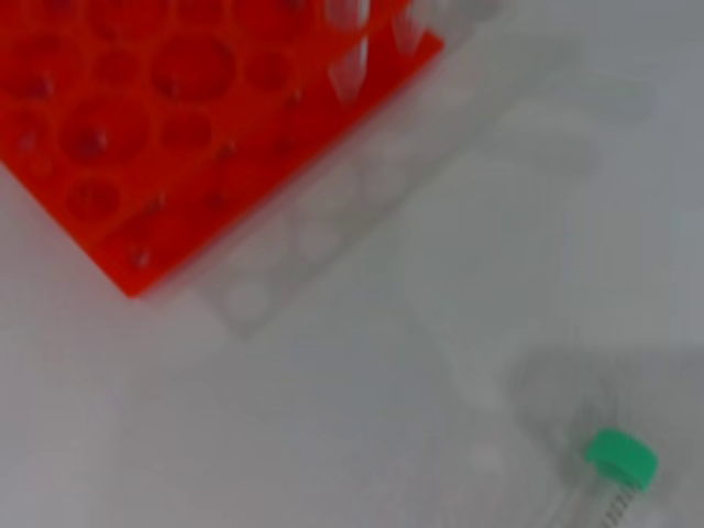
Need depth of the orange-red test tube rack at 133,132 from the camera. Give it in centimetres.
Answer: 23.1 centimetres
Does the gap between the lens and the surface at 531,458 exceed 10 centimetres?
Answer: yep
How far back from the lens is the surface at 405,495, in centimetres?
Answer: 23.1 centimetres
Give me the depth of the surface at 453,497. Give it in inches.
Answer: 9.1 inches
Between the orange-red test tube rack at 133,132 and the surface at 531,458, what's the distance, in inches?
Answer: 7.1 inches
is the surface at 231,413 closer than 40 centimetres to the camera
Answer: yep
